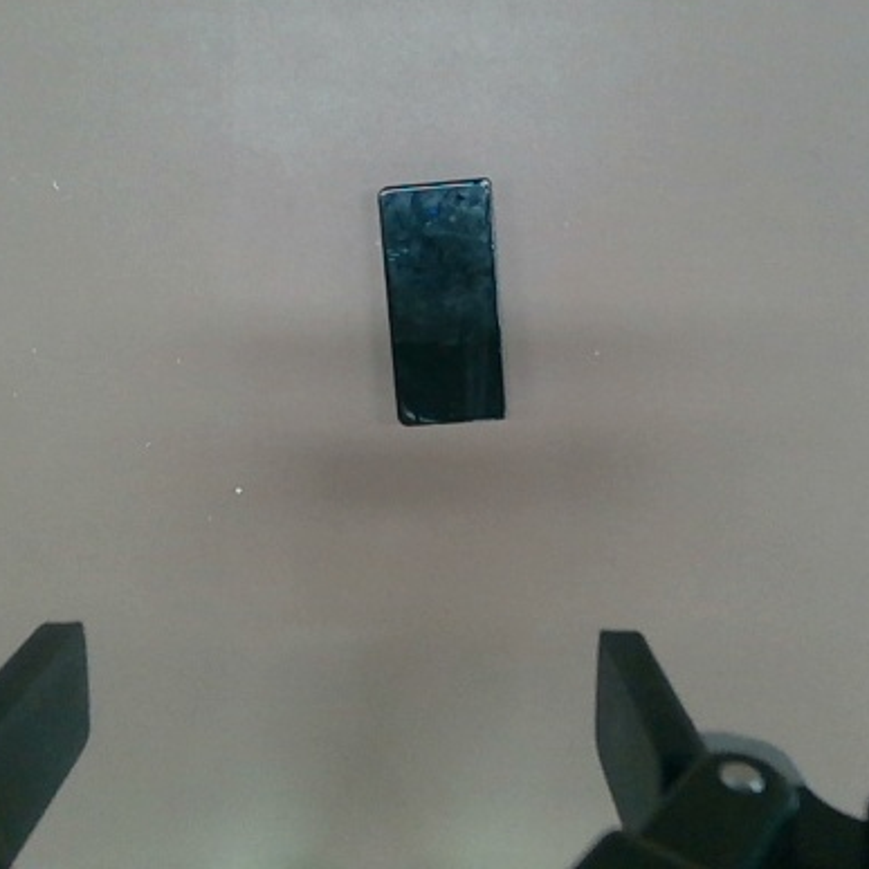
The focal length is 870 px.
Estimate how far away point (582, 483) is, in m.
0.589
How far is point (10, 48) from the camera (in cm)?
54.3
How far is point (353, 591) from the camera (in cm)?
60.6
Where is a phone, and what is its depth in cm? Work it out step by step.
Pixel: (438, 245)
Edge pixels: (433, 182), (453, 421)
Size in the image = √((453 − 433)² + (421 − 182)²) = 240 px
Physical size ≈ 15.7 cm
Distance = focal length × physical size / size in the image = 870 × 15.7 / 240 = 56.9 cm
